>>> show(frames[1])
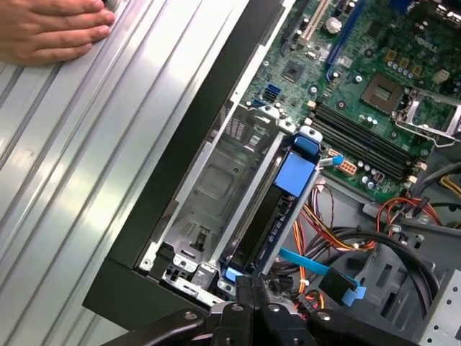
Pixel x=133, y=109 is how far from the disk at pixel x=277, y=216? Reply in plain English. I get 0.246 metres.
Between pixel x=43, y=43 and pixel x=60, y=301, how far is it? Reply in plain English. The distance is about 0.309 metres.
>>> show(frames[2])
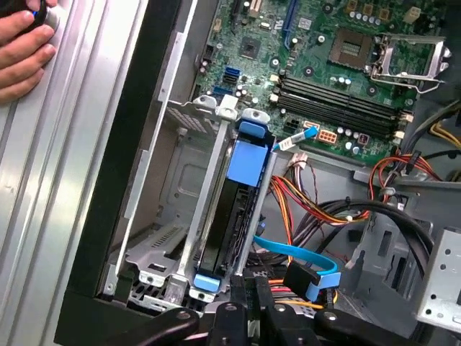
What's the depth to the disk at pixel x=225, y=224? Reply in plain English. Approximately 0.191 metres.
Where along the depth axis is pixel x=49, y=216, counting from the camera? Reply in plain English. Roughly 0.353 metres.
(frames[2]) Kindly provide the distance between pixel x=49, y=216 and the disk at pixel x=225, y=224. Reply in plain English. They're about 0.276 metres apart.
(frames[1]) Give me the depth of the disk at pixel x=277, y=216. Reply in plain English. Roughly 0.205 metres.
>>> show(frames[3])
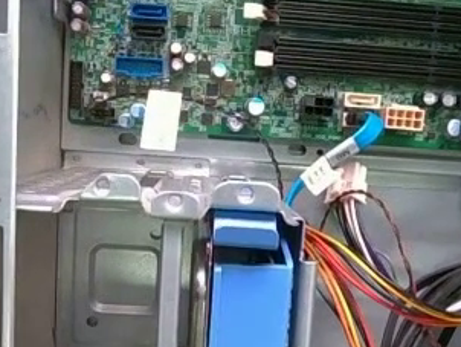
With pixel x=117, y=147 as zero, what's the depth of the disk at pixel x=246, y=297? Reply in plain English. Roughly -0.141 metres.
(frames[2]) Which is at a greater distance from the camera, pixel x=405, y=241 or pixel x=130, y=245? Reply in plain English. Pixel x=405, y=241 is the more distant one.
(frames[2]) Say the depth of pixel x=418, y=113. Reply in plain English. Its depth is about 0.327 metres.
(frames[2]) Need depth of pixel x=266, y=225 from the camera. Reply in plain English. It's 0.339 metres away.
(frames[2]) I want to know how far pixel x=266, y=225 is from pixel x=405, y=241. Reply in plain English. The distance is about 0.160 metres.
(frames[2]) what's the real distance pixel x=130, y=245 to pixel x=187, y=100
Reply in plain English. roughly 0.173 metres
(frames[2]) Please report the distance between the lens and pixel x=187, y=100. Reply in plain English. Estimated at 0.326 metres.
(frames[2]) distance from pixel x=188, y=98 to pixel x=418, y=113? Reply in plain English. Around 0.268 metres.
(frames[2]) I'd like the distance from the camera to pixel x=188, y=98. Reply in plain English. Maybe 0.327 metres.
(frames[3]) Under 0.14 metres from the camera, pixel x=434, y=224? nope
